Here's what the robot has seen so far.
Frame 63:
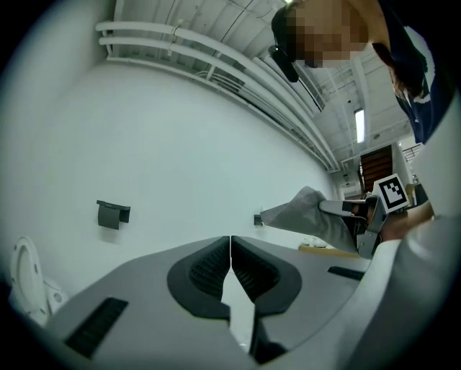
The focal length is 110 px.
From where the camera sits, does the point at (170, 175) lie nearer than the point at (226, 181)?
Yes
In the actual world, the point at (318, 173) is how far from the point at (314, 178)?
Best guess: 48.2cm.
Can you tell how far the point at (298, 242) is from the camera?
Roughly 138.2cm.
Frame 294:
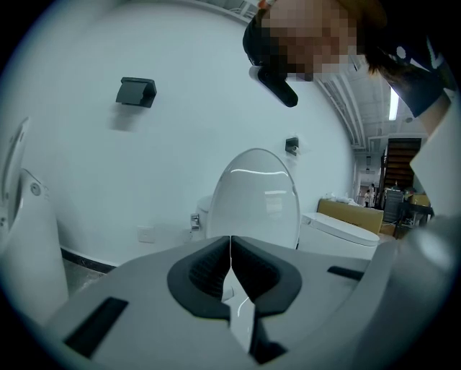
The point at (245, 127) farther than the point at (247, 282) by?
59.3cm more distance.
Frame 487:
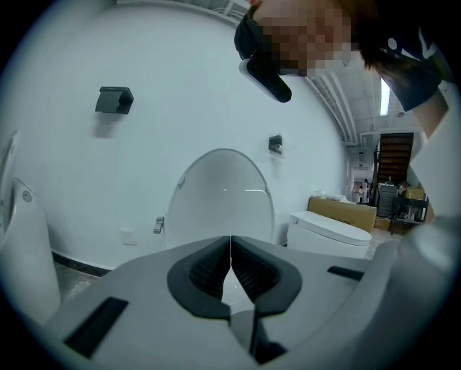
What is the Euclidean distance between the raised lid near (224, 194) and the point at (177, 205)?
roughly 14.6cm
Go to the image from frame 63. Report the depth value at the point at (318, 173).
It's 249.8cm away.
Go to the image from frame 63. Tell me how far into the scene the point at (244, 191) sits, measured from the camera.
It's 105.1cm away.
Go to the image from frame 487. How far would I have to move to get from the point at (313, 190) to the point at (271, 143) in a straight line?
Looks like 98.5cm.
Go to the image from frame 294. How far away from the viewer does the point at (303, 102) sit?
94.2cm or so.
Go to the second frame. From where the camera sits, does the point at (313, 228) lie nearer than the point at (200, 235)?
No
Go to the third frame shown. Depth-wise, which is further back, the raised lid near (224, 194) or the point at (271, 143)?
The point at (271, 143) sits farther back.
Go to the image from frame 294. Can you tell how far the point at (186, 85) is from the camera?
That's 49.3cm.
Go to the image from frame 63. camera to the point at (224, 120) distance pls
It's 113.4cm away.
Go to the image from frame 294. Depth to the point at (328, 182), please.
About 129.9cm.
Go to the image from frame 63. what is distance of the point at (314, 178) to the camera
Depth: 223.5cm.
